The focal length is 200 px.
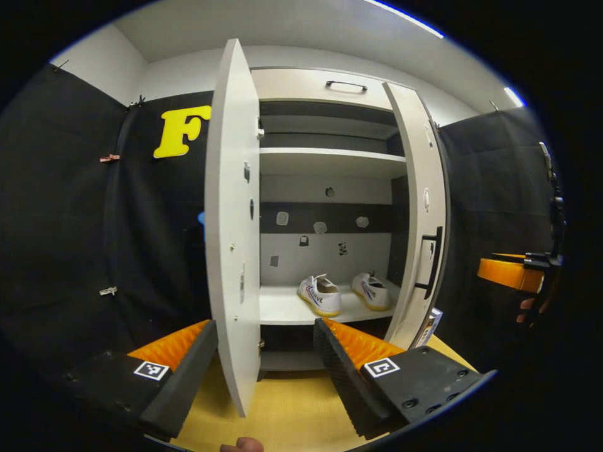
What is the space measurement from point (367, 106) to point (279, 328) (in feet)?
2.82

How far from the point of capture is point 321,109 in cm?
46.6

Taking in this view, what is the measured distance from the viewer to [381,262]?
755 mm

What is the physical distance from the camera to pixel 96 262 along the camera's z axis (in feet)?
1.65

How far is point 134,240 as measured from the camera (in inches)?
26.51

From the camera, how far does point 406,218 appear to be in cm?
62.2

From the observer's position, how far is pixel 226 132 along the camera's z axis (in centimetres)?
16.7

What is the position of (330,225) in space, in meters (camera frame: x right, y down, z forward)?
(0.104, -0.004, 0.723)

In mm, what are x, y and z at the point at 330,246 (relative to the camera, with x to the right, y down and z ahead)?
(109, 84, 729)

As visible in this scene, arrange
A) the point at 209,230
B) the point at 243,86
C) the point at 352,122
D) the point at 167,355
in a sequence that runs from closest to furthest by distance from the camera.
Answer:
the point at 167,355
the point at 209,230
the point at 243,86
the point at 352,122

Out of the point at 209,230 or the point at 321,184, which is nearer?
the point at 209,230

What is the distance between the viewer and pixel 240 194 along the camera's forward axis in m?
0.24

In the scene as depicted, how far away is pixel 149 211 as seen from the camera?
2.279ft

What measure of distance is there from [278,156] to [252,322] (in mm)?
417

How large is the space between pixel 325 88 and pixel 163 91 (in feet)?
3.14

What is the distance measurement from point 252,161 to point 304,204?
403 mm

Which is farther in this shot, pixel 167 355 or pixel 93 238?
pixel 93 238

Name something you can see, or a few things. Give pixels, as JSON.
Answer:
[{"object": "black handle", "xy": [345, 84]}]
